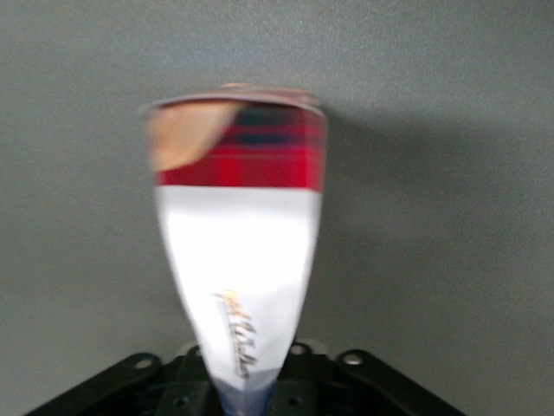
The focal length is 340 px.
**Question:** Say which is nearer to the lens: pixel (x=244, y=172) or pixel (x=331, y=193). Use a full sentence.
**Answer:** Of pixel (x=244, y=172) and pixel (x=331, y=193), the shallower in depth is pixel (x=244, y=172).

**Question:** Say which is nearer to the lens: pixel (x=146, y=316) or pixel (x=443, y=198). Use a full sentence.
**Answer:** Of pixel (x=146, y=316) and pixel (x=443, y=198), the shallower in depth is pixel (x=443, y=198).

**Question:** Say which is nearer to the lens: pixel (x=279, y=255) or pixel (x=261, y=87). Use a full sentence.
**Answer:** Of pixel (x=279, y=255) and pixel (x=261, y=87), the shallower in depth is pixel (x=279, y=255).

